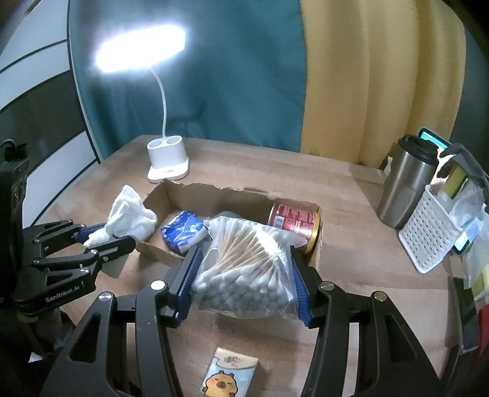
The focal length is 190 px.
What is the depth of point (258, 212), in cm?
27.9
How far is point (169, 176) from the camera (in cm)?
41.0
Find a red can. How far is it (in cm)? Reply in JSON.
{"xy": [303, 222], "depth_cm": 21.7}
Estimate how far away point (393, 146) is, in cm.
38.8
